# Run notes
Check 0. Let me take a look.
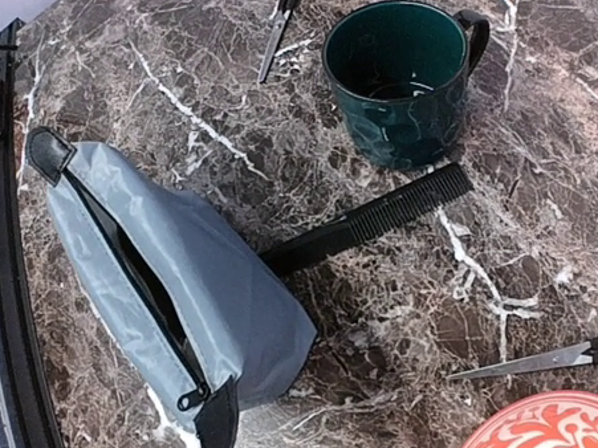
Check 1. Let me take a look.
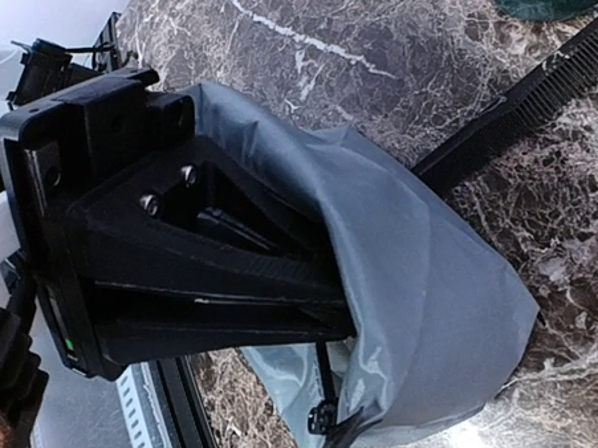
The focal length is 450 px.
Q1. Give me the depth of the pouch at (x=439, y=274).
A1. 12.4 centimetres

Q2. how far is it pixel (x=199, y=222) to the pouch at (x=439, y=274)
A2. 7.7 centimetres

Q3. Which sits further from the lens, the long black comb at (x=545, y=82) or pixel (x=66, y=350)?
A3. the long black comb at (x=545, y=82)

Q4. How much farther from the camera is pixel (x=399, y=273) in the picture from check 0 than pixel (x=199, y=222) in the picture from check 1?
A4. 13.6 centimetres

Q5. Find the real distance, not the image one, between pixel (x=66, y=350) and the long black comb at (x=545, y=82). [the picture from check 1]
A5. 22.6 centimetres

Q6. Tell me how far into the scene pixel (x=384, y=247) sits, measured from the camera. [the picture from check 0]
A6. 29.2 centimetres

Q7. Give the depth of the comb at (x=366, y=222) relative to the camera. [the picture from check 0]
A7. 30.1 centimetres

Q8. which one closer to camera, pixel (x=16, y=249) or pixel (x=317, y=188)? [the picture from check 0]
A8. pixel (x=317, y=188)

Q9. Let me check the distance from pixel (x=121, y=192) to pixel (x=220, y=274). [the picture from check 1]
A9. 3.8 centimetres

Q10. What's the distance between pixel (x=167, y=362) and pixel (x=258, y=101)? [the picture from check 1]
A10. 21.7 centimetres

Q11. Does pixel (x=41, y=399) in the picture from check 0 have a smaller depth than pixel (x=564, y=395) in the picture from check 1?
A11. no

